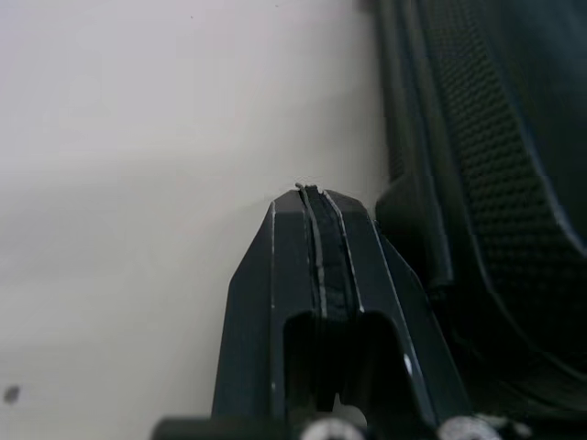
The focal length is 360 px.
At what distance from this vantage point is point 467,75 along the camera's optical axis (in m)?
0.069

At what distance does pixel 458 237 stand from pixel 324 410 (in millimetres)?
38

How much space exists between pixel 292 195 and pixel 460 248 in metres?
0.037

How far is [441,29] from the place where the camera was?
82mm

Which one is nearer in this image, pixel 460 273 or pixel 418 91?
pixel 460 273

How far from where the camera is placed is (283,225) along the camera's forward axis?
68 mm

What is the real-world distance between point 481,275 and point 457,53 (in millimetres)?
46

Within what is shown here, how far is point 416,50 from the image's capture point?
0.286 feet

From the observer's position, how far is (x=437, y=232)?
0.209ft

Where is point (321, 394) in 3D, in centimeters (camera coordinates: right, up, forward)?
(0.5, -3.1, 6.4)

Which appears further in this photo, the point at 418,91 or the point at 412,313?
the point at 418,91

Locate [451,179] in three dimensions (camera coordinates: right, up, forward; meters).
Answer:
(0.028, 0.007, 0.064)

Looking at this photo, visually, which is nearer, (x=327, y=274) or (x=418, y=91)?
(x=327, y=274)

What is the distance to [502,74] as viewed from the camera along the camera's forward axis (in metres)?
0.063

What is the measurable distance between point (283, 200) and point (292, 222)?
11 millimetres

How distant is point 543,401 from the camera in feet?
0.197

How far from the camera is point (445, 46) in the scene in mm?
78

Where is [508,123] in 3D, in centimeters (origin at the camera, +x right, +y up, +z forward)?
(3.5, 1.6, 5.9)

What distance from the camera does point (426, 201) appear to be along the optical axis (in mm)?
67

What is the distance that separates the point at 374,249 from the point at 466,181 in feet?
0.065

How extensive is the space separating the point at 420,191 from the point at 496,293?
2.3 cm
